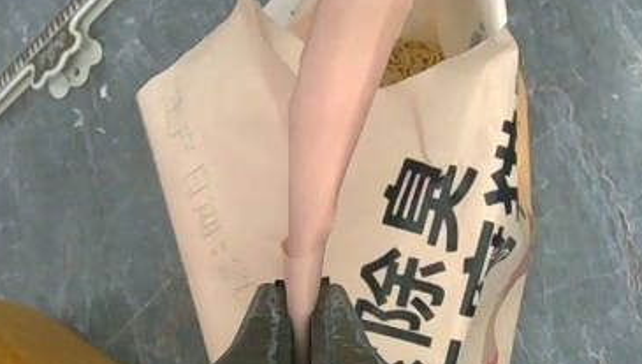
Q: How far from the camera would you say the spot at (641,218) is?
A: 13.5 in, roughly.
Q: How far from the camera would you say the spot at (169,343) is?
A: 17.0 in, roughly.
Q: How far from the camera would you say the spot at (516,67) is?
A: 7.7 in, roughly.
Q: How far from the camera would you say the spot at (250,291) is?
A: 6.2 in, roughly.
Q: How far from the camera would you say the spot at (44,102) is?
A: 18.9 in, roughly.
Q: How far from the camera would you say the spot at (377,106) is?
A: 7.4 in, roughly.
